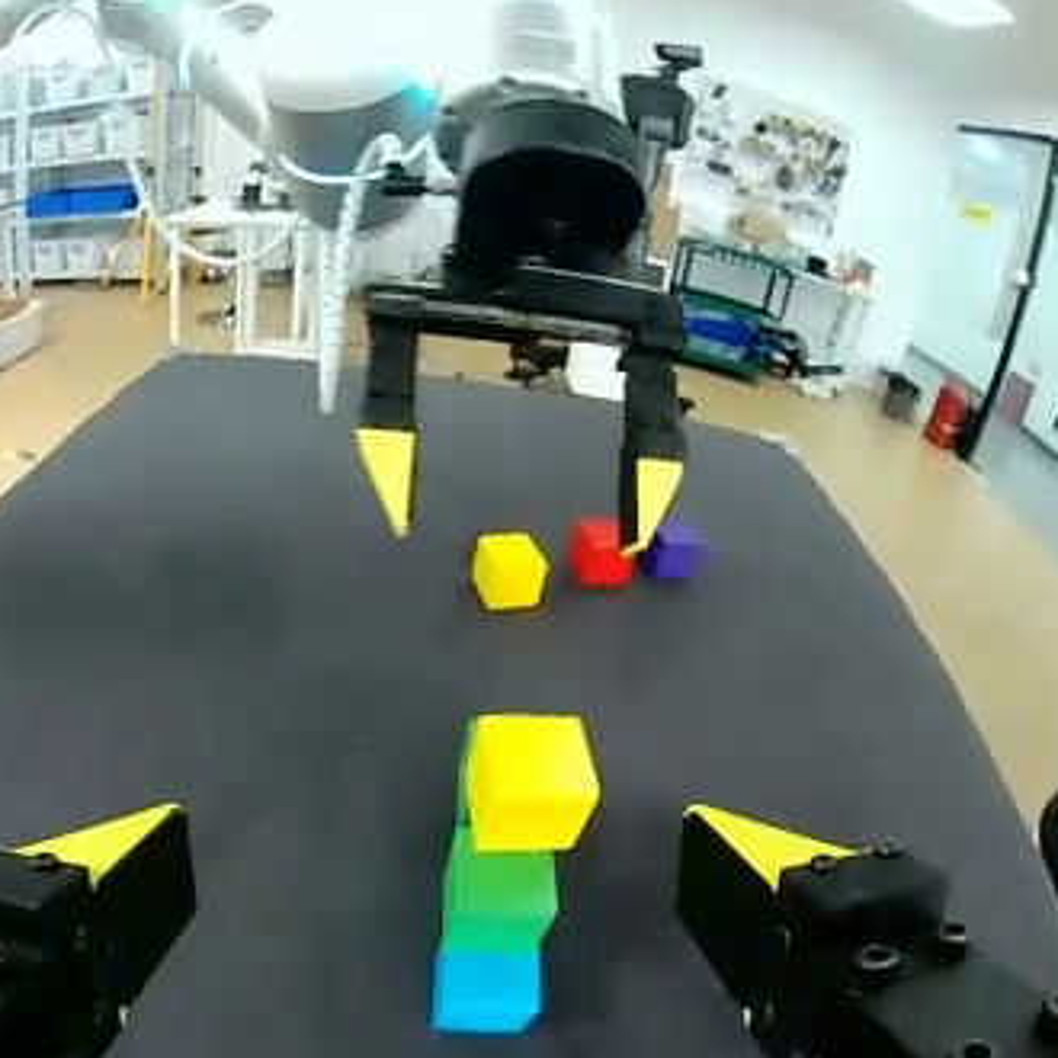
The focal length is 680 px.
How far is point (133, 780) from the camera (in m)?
0.25
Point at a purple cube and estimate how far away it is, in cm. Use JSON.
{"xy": [678, 546], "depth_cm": 41.7}
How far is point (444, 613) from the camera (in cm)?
37.1
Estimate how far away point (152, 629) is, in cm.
32.4
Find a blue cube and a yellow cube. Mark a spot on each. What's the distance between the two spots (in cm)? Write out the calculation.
Blue cube: at (485, 989), depth ≈ 18.0 cm
Yellow cube: at (537, 787), depth ≈ 17.7 cm
Gap in the image plane ≈ 7.0 cm
Depth gap = 18.0 - 17.7 = 0.3 cm
Straight-line distance = sqrt(gap in the image plane^2 + depth gap^2) = sqrt(7.0^2 + 0.3^2) = 7.0 cm
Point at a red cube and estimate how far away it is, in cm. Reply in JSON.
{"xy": [601, 562], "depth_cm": 40.7}
